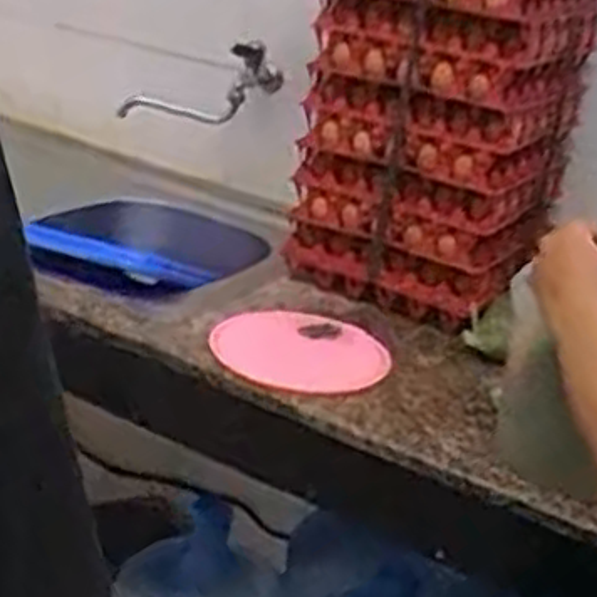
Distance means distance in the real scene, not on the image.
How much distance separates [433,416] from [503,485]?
14.1 cm

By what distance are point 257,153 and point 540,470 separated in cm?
89.4

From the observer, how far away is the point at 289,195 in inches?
69.20

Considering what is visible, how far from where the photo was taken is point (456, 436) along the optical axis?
1.20m

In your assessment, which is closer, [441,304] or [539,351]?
[539,351]

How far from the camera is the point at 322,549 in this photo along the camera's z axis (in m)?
1.50

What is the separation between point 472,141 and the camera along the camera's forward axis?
1385 mm

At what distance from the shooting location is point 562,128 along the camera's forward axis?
5.043 ft

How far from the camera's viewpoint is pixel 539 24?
1363 millimetres

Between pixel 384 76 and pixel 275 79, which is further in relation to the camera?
pixel 275 79

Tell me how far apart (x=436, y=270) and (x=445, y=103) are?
211 millimetres

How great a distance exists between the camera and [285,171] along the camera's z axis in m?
1.77

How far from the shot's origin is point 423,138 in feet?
4.61

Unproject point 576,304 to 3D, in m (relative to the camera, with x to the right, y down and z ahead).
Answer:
(0.238, 0.006, 0.960)

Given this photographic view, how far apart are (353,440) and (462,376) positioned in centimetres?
22.0

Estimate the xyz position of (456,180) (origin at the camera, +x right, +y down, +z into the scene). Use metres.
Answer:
(0.198, -0.148, 1.399)

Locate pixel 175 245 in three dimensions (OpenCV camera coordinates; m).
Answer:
(-0.208, -0.089, 1.837)

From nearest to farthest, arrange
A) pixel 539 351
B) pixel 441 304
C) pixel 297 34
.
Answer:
pixel 539 351 → pixel 441 304 → pixel 297 34

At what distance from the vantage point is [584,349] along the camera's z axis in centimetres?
92.3

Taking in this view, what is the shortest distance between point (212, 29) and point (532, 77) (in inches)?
25.33

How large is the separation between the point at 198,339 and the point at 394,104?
0.40m

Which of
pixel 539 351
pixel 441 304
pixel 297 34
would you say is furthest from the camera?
pixel 297 34

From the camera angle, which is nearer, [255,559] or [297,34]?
[255,559]
